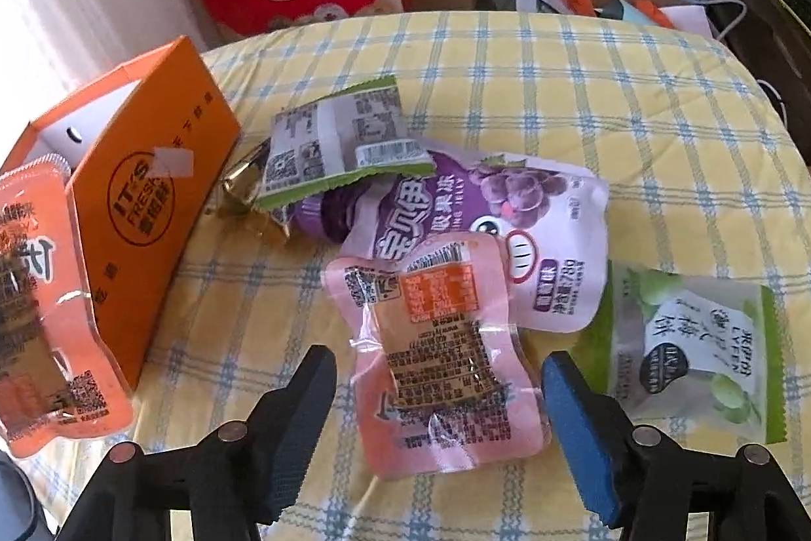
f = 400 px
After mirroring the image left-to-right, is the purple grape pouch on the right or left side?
left
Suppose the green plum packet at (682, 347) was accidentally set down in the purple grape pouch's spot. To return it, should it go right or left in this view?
right
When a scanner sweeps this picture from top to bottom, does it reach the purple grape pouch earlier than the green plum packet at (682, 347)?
yes
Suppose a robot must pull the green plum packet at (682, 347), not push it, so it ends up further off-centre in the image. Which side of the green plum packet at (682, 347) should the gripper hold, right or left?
right
